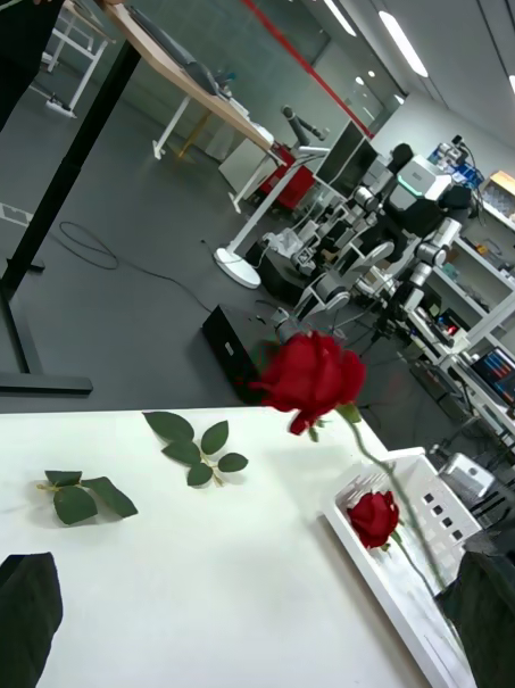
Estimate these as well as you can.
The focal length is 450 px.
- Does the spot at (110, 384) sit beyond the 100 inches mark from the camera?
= no
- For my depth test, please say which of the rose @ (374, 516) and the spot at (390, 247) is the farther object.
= spot at (390, 247)
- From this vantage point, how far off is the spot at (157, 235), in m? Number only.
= 3.202
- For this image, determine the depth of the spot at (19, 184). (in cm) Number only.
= 247.6
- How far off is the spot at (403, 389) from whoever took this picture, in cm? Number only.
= 418.4
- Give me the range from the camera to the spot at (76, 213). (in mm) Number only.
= 2682
